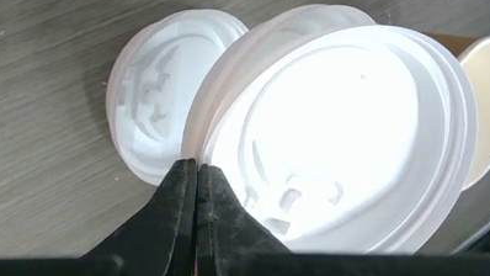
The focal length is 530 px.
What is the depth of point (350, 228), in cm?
18.2
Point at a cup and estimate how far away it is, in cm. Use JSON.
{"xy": [488, 56], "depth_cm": 27.1}
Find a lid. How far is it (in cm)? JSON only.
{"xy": [171, 52], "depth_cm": 25.4}
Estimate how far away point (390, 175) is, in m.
0.180
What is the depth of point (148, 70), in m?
0.250
